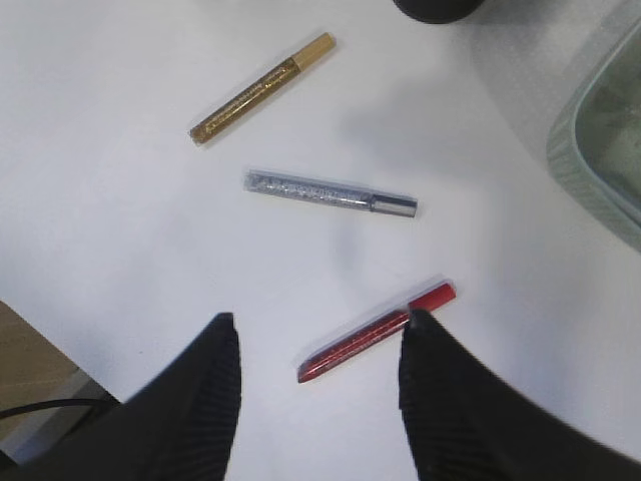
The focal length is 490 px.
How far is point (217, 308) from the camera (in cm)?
38.0
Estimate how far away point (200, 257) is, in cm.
38.3
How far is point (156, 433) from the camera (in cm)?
7.1
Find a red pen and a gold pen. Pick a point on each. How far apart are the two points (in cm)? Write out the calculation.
Red pen: at (379, 330), depth: about 35.1 cm
Gold pen: at (285, 70), depth: about 36.9 cm
Difference in the image plane: about 20.2 cm
Depth difference = 36.9 - 35.1 = 1.8 cm
Straight-line distance = sqrt(difference in the image plane^2 + depth difference^2) = sqrt(20.2^2 + 1.8^2) = 20.3 cm
